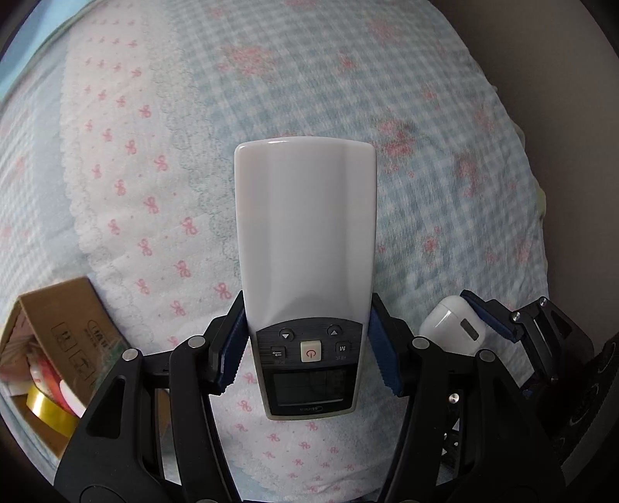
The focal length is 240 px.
Checking: how far is the surface at (416,346) from the remote @ (306,248)? Use a full sentence.
The direct distance between the surface at (416,346) and the remote @ (306,248) works out to 5.6 centimetres.
When you look at this picture and think about how far things are from the camera, which would you say is nearer, the remote @ (306,248) or the surface at (344,58)? Use a full sentence.
Between the surface at (344,58) and the remote @ (306,248), the nearer to the camera turns out to be the remote @ (306,248).
ok so the bedcover @ (445,163) and the surface at (351,296), which one is further away from the camera in this shot
Use a full sentence.
Of the bedcover @ (445,163) and the surface at (351,296), the one with the larger depth is the bedcover @ (445,163).
Depth estimate for the surface at (125,180), please. Use a full sentence.
The surface at (125,180) lies at roughly 16.7 centimetres from the camera.
Estimate the distance between the camera and the surface at (416,103). Use a full sentence.
The surface at (416,103) appears at a camera distance of 22.8 centimetres.
Tell me how far into the scene the surface at (474,192) sits, measured from the camera. Use a full sentence.
In this image, the depth of the surface at (474,192) is roughly 24.3 centimetres.
Depth estimate for the surface at (416,346), please. Use a full sentence.
The surface at (416,346) has a depth from the camera of 7.5 centimetres.
What's the depth of the surface at (244,245) in this frame? Use a full sentence.
The image puts the surface at (244,245) at a depth of 8.8 centimetres.
